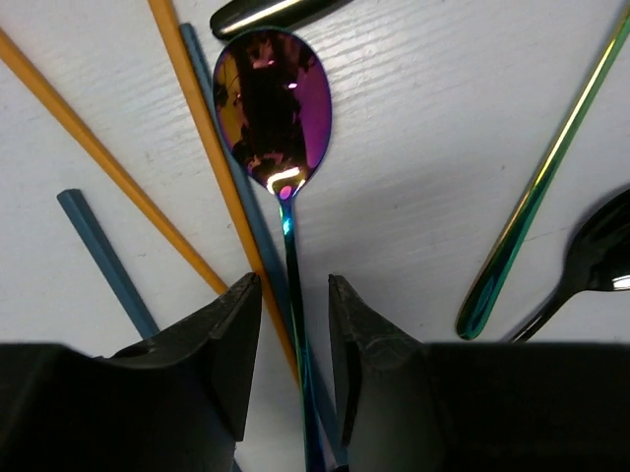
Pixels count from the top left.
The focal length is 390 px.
Input: Between the point @ (274,108) and the point at (83,296), which is nearer the lens? Answer in a sentence.
Output: Out of the point at (83,296) and the point @ (274,108), closest to the camera is the point @ (274,108).
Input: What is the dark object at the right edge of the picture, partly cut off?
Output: It is a shiny black spoon.
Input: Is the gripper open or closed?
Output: Open
Input: Depth of the point at (481,307) from the viewer (cm)? Answer in a sentence.
Output: From the lens, the point at (481,307) is about 15.2 cm away.
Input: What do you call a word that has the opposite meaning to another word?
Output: It is called an antonym.
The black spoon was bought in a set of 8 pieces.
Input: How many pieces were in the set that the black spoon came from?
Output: 8 pieces
Input: How far does the camera sit from the table @ (433,108) (cm)? Tell me briefly.
Output: The camera is separated from the table @ (433,108) by 13.8 cm.
Input: Depth to the point at (20,94), please. Use cm. Answer in a sentence.
Output: The distance from the camera to the point at (20,94) is 14.6 cm.
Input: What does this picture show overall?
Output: A dark two-fingered gripper is over a pale surface scattered with shiny metallic spoons and thin orange and blue-grey sticks.
